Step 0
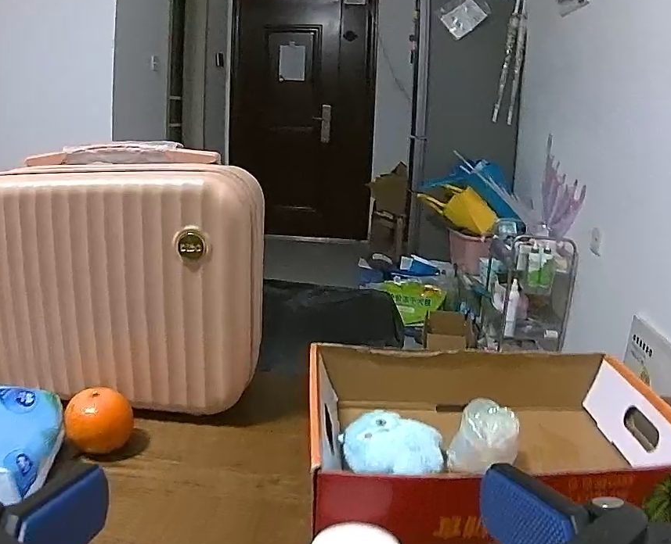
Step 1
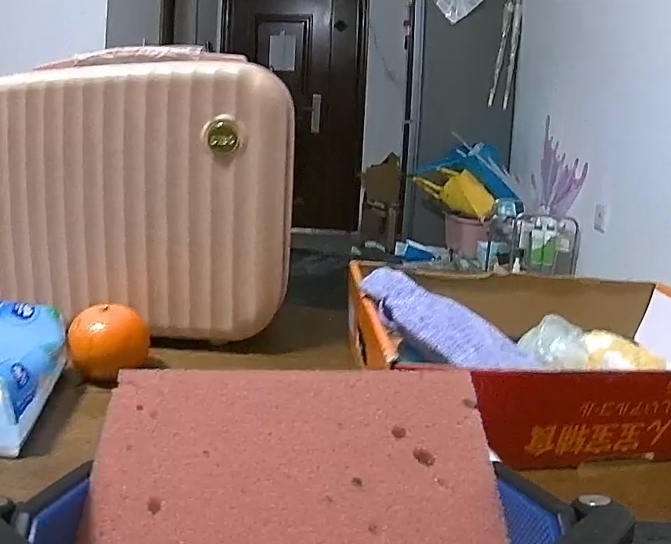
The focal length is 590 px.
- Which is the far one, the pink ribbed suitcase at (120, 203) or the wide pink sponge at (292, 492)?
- the pink ribbed suitcase
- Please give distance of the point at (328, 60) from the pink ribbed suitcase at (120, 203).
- 4.53 metres
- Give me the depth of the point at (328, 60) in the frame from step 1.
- 4.65 metres
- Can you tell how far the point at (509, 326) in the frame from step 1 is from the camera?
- 0.55 metres
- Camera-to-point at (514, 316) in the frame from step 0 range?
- 2.14 metres
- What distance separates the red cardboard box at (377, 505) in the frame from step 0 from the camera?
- 0.37 metres
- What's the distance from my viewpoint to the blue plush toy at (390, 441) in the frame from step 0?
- 0.47 metres
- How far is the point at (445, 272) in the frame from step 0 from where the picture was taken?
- 2.94 metres
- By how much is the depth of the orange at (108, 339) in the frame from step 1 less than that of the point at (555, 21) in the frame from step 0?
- 1.91 metres
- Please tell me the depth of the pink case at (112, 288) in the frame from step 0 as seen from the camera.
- 0.51 metres
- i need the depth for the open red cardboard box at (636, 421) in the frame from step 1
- 0.33 metres
